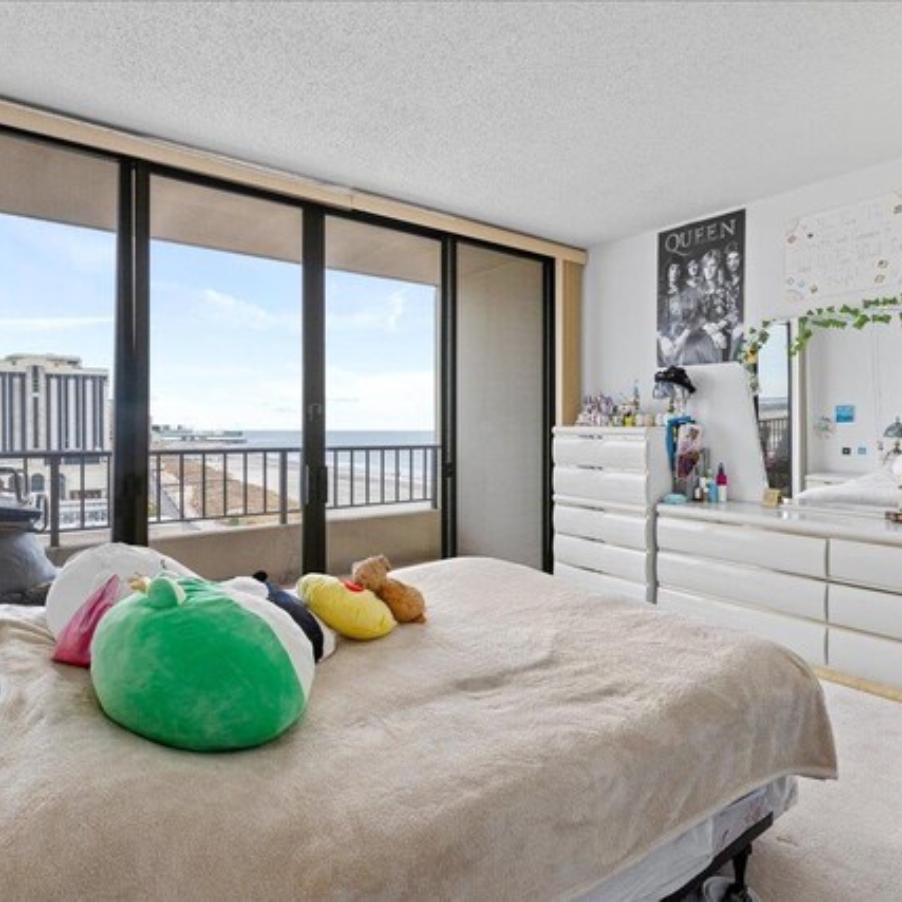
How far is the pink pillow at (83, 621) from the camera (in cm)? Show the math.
Edges: (111, 575), (68, 665)
Physical size ~ 23.6 cm
Size in pixels = sqrt((111 - 68)**2 + (665 - 575)**2) = 100 px
Focal length ~ 650 px
Depth = focal length * physical size / size in pixels = 650 * 23.6 / 100 = 153.4 cm
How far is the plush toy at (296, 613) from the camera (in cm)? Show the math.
Edges: (260, 570), (329, 655)
Physical size ~ 28.8 cm
Size in pixels = sqrt((329 - 260)**2 + (655 - 570)**2) = 109 px
Depth = focal length * physical size / size in pixels = 650 * 28.8 / 109 = 171.7 cm
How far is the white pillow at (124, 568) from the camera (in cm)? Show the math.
Edges: (50, 633), (195, 572)
Physical size ~ 41.2 cm
Size in pixels = sqrt((195 - 50)**2 + (633 - 572)**2) = 157 px
Depth = focal length * physical size / size in pixels = 650 * 41.2 / 157 = 170.6 cm
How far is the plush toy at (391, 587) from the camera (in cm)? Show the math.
Edges: (355, 562), (424, 621)
Physical size ~ 27.5 cm
Size in pixels = sqrt((424 - 355)**2 + (621 - 562)**2) = 91 px
Depth = focal length * physical size / size in pixels = 650 * 27.5 / 91 = 196.4 cm
